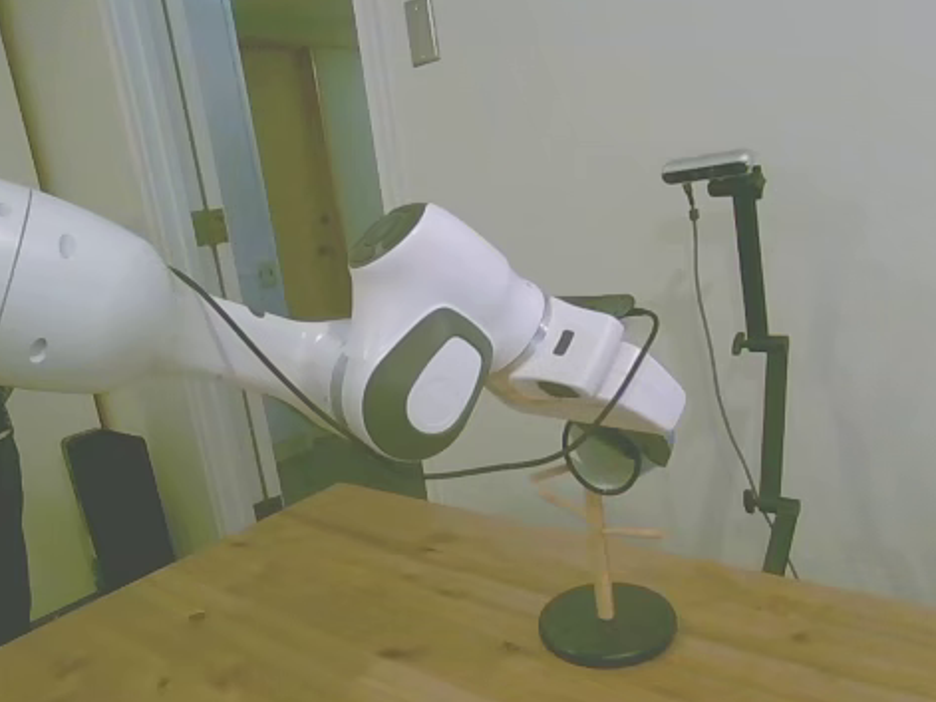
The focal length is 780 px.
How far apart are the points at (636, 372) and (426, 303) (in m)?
0.165
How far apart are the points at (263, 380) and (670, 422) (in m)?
0.312
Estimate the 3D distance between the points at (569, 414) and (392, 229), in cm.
24.1
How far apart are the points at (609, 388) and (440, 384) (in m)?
0.129
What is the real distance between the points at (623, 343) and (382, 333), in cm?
18.2
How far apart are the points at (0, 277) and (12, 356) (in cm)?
4.2
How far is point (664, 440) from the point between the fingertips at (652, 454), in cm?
3.4
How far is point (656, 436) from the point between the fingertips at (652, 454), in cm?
4.6
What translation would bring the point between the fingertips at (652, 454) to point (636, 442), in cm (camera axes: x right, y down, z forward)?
-2.6, -1.4, -4.9
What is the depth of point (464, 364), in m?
0.536
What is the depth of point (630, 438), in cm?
68.0
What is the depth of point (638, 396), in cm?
57.3
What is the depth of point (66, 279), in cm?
39.9
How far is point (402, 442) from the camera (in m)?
0.531
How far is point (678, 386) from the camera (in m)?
0.592
